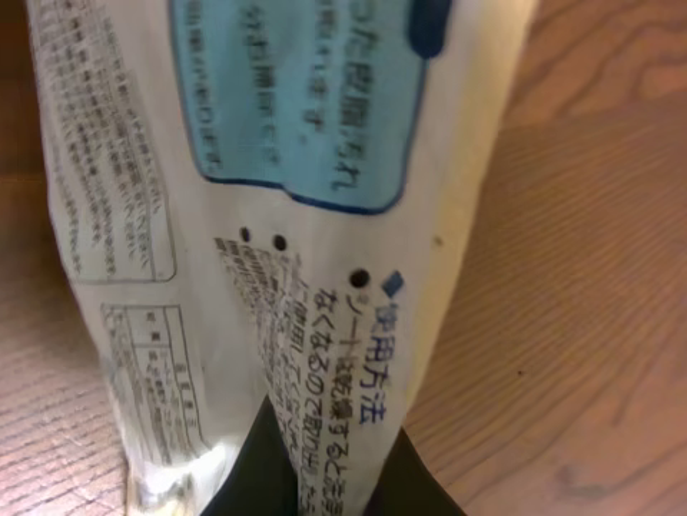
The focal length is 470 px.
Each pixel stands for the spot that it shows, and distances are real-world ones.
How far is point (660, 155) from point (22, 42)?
344 millimetres

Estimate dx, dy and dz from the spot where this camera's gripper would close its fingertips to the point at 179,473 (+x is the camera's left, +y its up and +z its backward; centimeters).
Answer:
(4.7, -3.7, -5.5)

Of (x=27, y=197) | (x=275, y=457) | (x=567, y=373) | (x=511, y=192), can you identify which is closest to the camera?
(x=275, y=457)

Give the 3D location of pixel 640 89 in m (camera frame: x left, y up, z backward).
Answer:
(-0.181, 0.103, -0.295)

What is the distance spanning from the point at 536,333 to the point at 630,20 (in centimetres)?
20.1

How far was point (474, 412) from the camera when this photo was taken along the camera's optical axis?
0.739 ft

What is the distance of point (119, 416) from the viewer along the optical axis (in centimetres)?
14.2

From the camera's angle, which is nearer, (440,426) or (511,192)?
(440,426)

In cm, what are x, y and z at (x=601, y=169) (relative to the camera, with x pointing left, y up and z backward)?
(-14.7, 5.0, -27.6)

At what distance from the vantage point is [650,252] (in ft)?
0.985

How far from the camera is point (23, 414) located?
132 mm

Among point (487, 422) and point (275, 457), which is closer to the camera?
point (275, 457)

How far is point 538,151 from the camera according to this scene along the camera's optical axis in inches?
9.80

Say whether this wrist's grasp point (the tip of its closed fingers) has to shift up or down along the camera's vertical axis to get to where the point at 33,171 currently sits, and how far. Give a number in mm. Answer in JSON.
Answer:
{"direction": "up", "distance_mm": 61}

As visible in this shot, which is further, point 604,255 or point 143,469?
point 604,255

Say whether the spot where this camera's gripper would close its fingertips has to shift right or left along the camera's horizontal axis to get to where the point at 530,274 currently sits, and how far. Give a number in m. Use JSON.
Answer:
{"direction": "right", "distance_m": 0.102}

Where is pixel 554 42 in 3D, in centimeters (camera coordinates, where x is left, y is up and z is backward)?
(-11.3, 11.6, -25.5)

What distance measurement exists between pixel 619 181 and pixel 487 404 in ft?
0.520

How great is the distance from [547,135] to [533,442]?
0.525 ft

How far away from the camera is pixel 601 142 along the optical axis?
276mm

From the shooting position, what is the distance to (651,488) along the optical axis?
11.82 inches

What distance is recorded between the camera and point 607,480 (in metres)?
0.278

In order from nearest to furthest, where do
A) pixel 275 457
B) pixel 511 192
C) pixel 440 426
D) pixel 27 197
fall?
pixel 275 457 → pixel 27 197 → pixel 440 426 → pixel 511 192

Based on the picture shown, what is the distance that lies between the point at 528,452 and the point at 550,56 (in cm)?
20.7

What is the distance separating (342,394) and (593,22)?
296 millimetres

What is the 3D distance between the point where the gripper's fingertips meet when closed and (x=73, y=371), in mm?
90

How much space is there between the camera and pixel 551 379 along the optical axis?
0.830 ft
